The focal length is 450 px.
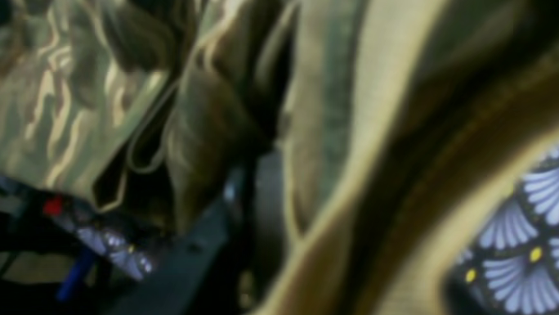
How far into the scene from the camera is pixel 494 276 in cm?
18.2

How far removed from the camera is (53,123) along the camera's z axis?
12.01 inches

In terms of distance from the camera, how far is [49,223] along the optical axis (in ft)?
1.136

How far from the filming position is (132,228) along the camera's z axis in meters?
0.290

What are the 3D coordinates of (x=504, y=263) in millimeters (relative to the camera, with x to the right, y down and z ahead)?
(96, 45, 181)

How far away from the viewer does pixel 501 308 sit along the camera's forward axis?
179 millimetres

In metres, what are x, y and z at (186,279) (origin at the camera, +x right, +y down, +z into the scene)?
(-0.016, 0.021, 0.077)

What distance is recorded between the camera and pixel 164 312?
2.67 inches

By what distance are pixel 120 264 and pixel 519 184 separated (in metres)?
0.239

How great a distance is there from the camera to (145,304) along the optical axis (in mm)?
71

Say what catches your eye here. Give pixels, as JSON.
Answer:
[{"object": "bunched cloth", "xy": [354, 79]}]

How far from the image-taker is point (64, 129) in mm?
300
